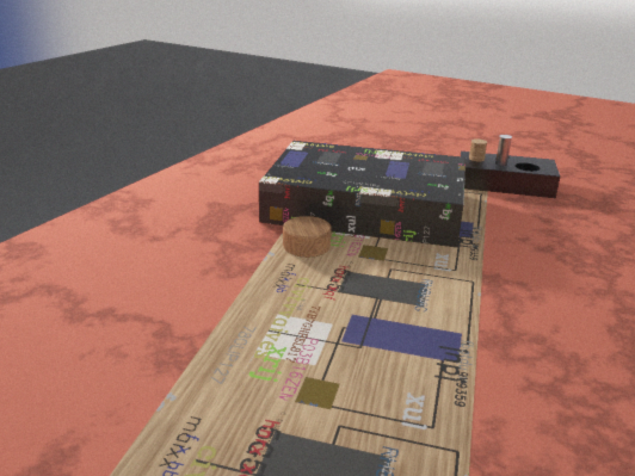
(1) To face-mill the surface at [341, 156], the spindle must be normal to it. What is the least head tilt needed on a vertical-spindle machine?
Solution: 0 deg
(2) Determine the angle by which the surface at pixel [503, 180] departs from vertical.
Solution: 0 deg
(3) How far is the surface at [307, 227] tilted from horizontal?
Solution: 0 deg
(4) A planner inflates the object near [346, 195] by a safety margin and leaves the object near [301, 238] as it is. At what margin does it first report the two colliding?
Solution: 0.6 inches
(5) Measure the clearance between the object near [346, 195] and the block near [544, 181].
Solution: 0.8 inches
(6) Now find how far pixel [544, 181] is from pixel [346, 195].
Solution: 10.9 inches
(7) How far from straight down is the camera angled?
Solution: 63 deg
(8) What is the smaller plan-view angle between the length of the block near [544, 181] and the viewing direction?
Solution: 79 deg
